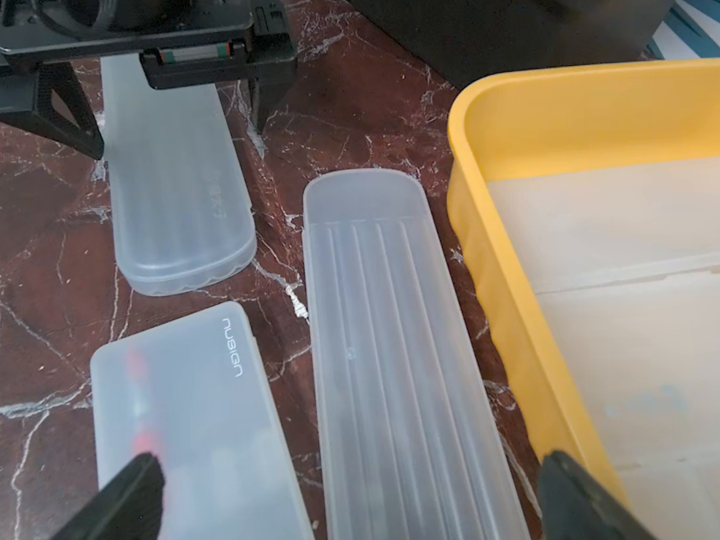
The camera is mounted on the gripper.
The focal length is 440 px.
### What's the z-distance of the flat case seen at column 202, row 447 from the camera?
approx. 0.182 meters

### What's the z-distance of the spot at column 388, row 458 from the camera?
approx. 0.192 meters

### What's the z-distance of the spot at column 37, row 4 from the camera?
approx. 0.170 meters

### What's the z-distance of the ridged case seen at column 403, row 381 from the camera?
approx. 0.208 meters

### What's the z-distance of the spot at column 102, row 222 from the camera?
approx. 0.259 meters

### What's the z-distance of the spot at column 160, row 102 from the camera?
approx. 0.292 meters

